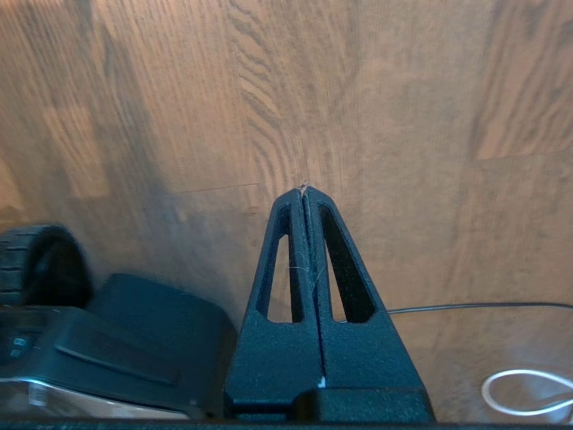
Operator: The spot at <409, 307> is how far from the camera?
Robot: Somewhere near 60.4 cm.
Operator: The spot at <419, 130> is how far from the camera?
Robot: Somewhere near 43.8 cm.
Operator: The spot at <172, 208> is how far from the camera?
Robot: Somewhere near 50.1 cm.
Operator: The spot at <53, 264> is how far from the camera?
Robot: Somewhere near 46.5 cm.
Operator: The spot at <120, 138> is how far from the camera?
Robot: Somewhere near 44.4 cm.
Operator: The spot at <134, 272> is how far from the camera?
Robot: Somewhere near 56.6 cm.
